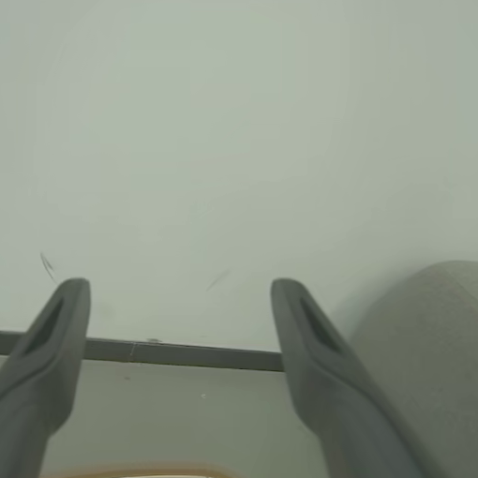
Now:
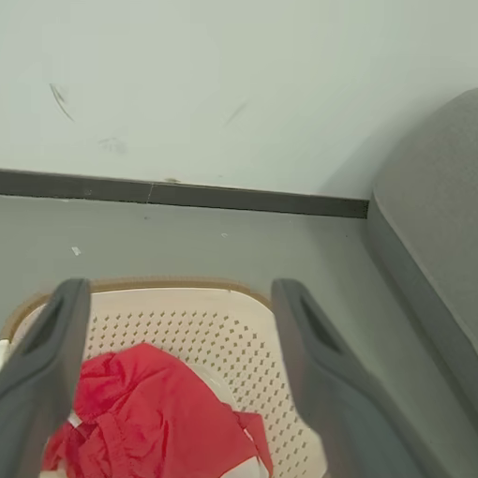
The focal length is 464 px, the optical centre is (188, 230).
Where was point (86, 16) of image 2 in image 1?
[81, 197]
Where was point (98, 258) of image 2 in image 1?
[75, 425]
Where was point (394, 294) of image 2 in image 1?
hidden
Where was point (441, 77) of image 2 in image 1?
[407, 249]
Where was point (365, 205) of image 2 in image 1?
hidden
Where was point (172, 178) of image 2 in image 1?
[154, 338]
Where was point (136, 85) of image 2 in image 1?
[123, 255]
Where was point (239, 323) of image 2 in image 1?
out of view
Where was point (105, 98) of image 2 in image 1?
[93, 266]
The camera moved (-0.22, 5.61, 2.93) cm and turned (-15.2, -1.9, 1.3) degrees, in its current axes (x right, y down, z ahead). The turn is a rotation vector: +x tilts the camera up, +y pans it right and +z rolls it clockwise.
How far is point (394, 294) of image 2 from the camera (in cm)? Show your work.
Same point in image 1: hidden, so can't triangulate
Depth: about 76.4 cm
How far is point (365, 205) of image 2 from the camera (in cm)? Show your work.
Same point in image 1: hidden, so can't triangulate
Depth: about 87.2 cm
